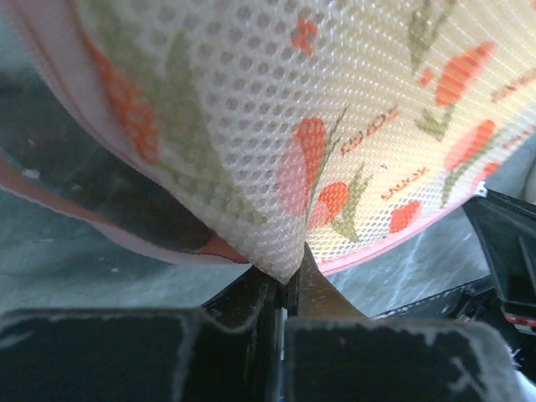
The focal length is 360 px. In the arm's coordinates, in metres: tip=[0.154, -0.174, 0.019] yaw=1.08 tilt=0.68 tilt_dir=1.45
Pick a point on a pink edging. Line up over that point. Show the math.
Pink edging: at (347, 261)
Spot straight below the gripper: (269, 225)
Offset right in the image ~ 0.022 m
Offset up in the image ~ -0.014 m
Image right, in the arm's axes = (cos(yaw), sin(yaw)) = (cos(1.08), sin(1.08)) = (0.471, 0.882)
Image up, in the arm's axes = (-sin(yaw), cos(yaw)) = (-0.882, 0.471)
Move = offset right * image right + offset up * image up = 0.022 * (0.471, 0.882) + (-0.014) * (-0.882, 0.471) = (0.023, 0.013) m
New position = tip + move = (0.154, -0.174) + (0.023, 0.013) = (0.177, -0.161) m
Length of the move = sqrt(0.023**2 + 0.013**2) = 0.026 m
Lined up to begin with (within 0.02 m)? 0.026 >= 0.02, so no
